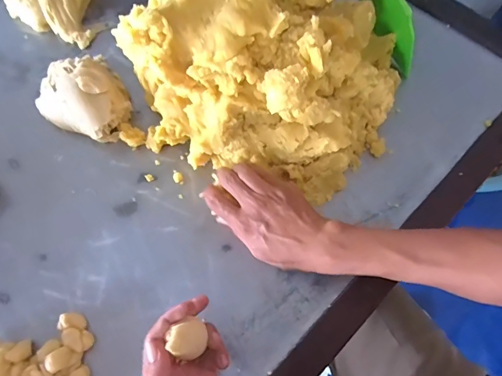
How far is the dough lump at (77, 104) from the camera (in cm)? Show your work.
Opposite edges: (34, 103), (130, 102)
Actual size ~ 11.8 cm
Apparent size = sqrt((130 - 34)**2 + (103 - 102)**2) = 96 px
Focal length ~ 380 px
Depth = focal length * actual size / apparent size = 380 * 11.8 / 96 = 46.7 cm
